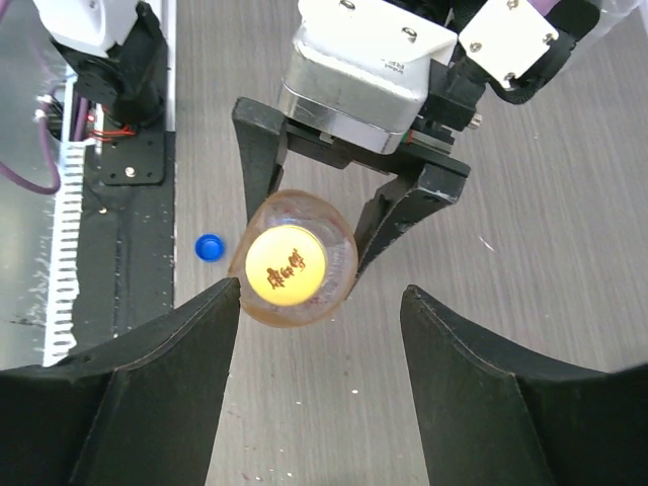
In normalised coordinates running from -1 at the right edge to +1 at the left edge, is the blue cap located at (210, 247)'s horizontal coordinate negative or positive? positive
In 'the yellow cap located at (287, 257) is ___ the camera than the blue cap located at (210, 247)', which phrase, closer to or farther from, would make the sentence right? closer to
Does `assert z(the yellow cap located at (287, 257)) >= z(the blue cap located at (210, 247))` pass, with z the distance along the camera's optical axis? no
